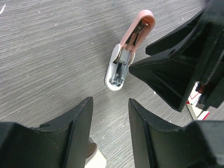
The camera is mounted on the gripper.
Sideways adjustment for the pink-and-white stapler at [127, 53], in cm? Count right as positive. 2.4
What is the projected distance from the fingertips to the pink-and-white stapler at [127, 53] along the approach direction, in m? 0.080
